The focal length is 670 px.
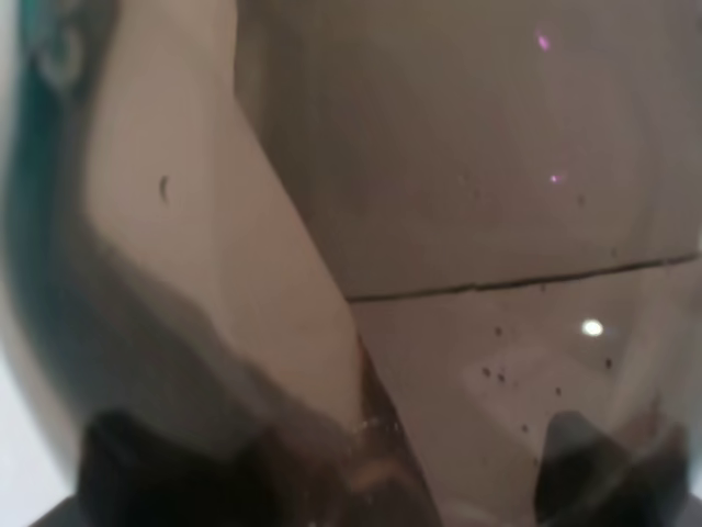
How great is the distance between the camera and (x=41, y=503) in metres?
0.218
